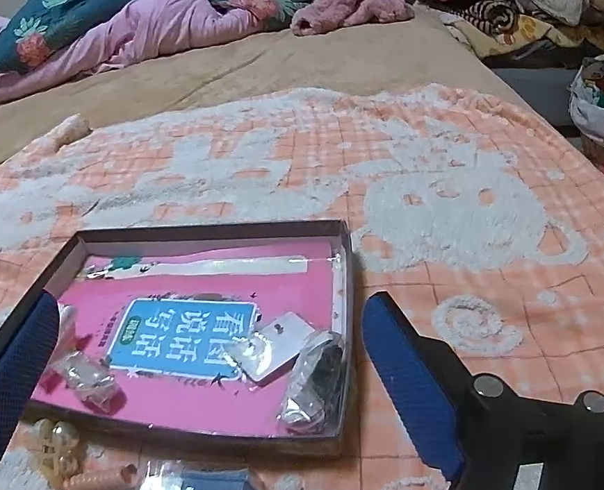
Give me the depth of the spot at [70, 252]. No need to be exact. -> 17 in
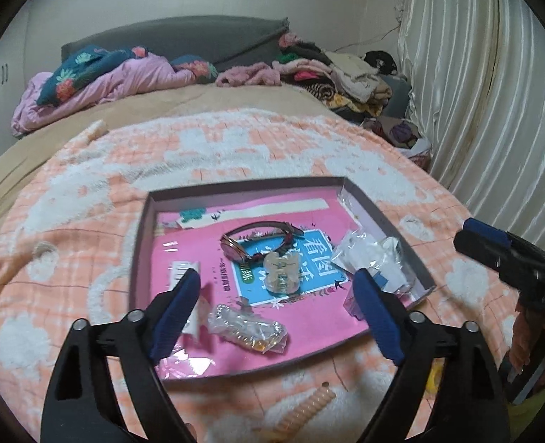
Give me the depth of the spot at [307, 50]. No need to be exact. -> 53 in
